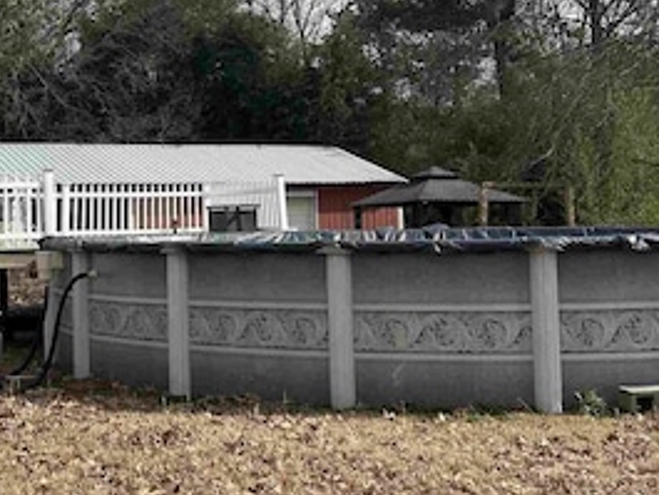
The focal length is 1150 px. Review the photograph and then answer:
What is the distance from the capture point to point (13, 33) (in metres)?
32.9

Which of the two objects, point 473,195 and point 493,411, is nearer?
point 493,411

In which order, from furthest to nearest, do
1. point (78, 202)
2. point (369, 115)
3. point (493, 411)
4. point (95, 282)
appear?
point (369, 115) → point (78, 202) → point (95, 282) → point (493, 411)

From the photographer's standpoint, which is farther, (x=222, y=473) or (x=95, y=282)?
(x=95, y=282)

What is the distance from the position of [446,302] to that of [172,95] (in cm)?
2787

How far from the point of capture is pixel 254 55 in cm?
3592

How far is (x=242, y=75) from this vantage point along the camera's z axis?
35.6 metres

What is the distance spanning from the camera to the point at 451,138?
33686mm

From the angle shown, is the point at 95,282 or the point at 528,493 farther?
the point at 95,282

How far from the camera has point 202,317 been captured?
949 centimetres

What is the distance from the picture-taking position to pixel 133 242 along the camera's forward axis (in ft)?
31.9

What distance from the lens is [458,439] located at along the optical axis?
780 centimetres

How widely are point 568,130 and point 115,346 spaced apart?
1191cm

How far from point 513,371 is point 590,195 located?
16.7 m

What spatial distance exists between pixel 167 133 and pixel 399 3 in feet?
26.8

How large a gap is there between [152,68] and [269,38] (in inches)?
154

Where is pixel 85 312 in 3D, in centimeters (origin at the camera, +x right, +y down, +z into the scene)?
(-228, 62, 1064)

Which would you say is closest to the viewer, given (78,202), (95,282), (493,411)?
(493,411)

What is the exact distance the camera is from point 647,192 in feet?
81.4

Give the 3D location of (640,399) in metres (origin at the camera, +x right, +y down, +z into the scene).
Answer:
(2.25, 1.10, 9.01)

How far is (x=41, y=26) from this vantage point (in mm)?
33750

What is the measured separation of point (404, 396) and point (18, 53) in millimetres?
26752

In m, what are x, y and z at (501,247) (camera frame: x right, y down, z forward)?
(1.23, -0.01, 8.73)
